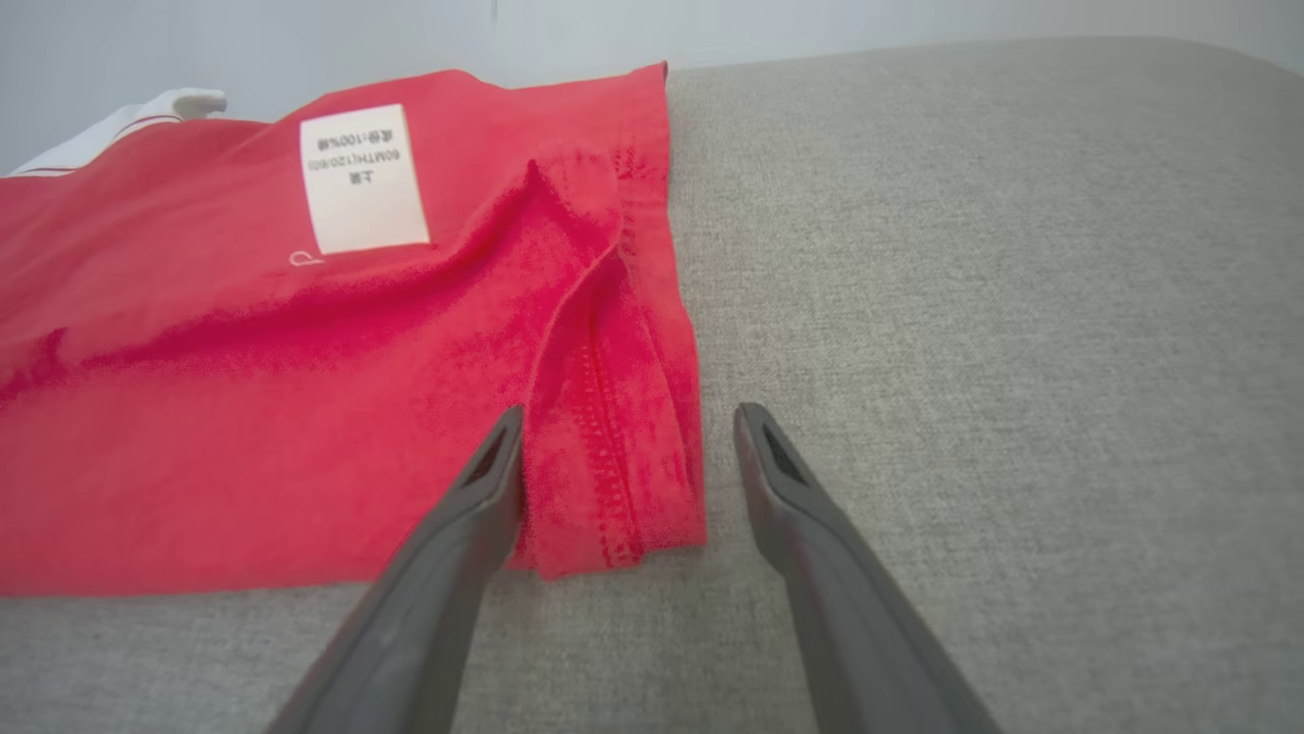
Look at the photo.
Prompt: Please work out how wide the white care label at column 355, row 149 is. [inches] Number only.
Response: 1.0

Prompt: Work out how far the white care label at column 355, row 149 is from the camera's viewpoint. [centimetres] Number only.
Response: 11.4

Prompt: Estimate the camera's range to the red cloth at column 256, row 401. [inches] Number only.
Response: 4.7

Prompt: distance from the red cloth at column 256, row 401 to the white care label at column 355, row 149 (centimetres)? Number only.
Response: 6.5

